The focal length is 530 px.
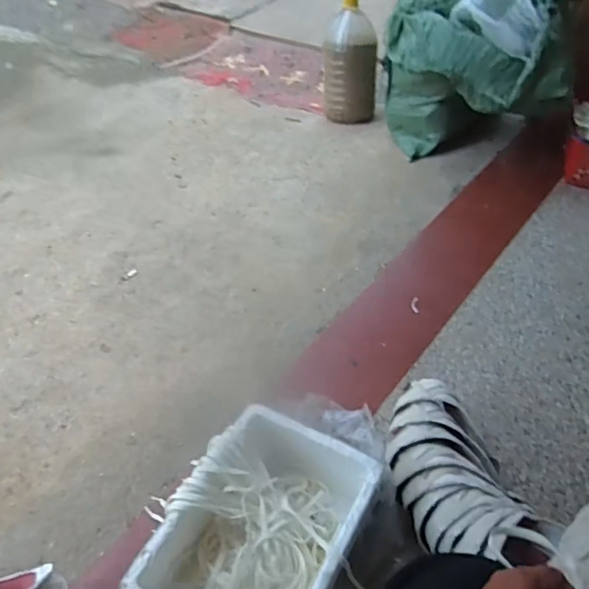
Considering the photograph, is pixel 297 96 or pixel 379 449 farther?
pixel 297 96

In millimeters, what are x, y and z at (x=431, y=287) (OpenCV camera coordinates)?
(342, -17, 1314)

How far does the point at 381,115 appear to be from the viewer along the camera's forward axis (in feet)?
7.17

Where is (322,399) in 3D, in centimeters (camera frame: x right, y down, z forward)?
(5.6, 20.7, 103.7)

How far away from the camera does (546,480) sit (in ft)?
3.09

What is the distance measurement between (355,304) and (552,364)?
47.0 centimetres

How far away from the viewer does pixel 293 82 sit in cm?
249.9

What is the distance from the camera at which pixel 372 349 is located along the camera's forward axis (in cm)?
116.7

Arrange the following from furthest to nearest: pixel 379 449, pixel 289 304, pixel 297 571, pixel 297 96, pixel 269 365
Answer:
1. pixel 297 96
2. pixel 289 304
3. pixel 269 365
4. pixel 379 449
5. pixel 297 571

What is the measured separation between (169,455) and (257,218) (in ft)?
2.67

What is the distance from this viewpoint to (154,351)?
1264 mm

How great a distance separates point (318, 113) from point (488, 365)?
57.11 inches

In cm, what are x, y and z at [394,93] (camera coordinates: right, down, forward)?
(34.6, -68.3, 185.4)

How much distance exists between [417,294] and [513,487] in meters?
0.51

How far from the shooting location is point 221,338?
1257mm

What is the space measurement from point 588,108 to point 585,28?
29.48 inches

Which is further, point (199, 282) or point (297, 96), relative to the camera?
point (297, 96)

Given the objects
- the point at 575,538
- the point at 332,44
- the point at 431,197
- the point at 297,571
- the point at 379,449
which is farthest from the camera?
the point at 332,44

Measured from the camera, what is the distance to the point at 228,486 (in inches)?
32.71

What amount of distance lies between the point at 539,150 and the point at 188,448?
133.9 cm

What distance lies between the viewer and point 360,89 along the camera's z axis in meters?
2.08

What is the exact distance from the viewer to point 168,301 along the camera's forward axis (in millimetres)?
1394

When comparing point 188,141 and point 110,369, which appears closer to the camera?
point 110,369
